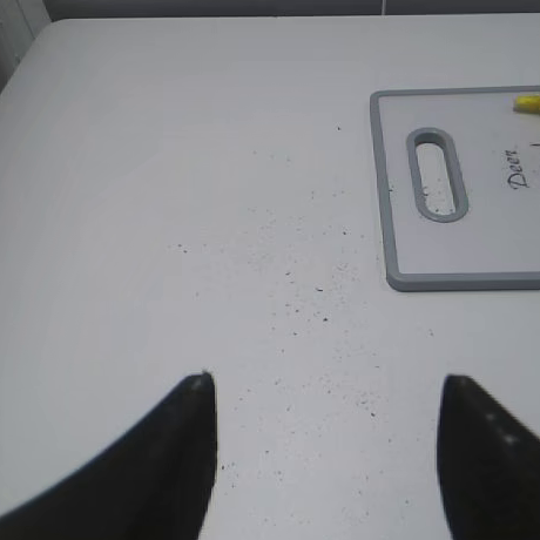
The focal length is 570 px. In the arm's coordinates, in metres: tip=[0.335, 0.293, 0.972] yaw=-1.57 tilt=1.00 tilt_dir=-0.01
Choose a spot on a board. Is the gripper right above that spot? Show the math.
Board: at (490, 254)
Spot straight below the gripper: below the picture
Offset right in the picture: about 0.126 m
Offset up in the picture: about 0.210 m
Picture right, in the arm's axes = (cos(yaw), sin(yaw)) = (cos(-1.57), sin(-1.57)) = (0.001, -1.000)
Picture up, in the arm's axes = (-sin(yaw), cos(yaw)) = (1.000, 0.001)
Move = offset right * picture right + offset up * picture up = 0.126 * (0.001, -1.000) + 0.210 * (1.000, 0.001) = (0.210, -0.126) m
Target = tip + move = (0.335, 0.293) + (0.210, -0.126) = (0.545, 0.167) m
Distance to move = sqrt(0.210^2 + (-0.126)^2) = 0.245 m
Lined up (within 0.02 m)? 0.245 >= 0.02, so no
